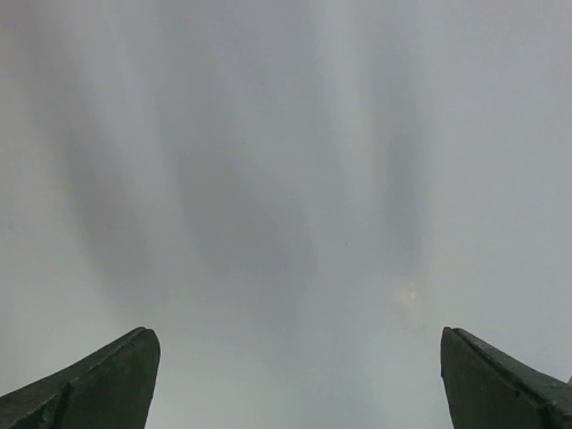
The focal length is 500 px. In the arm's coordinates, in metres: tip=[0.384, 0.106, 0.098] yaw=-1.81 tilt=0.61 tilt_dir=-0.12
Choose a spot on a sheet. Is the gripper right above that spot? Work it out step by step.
Sheet: pixel (291, 181)
Going straight down, the gripper lands at: (311, 274)
Gap right in the image ≈ -0.009 m
Gap up in the image ≈ 0.042 m
Image right, in the arm's axes = (cos(yaw), sin(yaw)) = (cos(-1.81), sin(-1.81)) = (-0.237, -0.972)
Image up, in the arm's axes = (-sin(yaw), cos(yaw)) = (0.972, -0.237)
Move = gap right × image right + gap up × image up = -0.009 × (-0.237, -0.972) + 0.042 × (0.972, -0.237) = (0.043, -0.001) m
Goal = tip + move = (0.384, 0.106) + (0.043, -0.001) = (0.427, 0.105) m
Length of the move = √(0.043² + (-0.001)²) = 0.043 m
Lined up (within 0.02 m)? 0.043 ≥ 0.02, so no
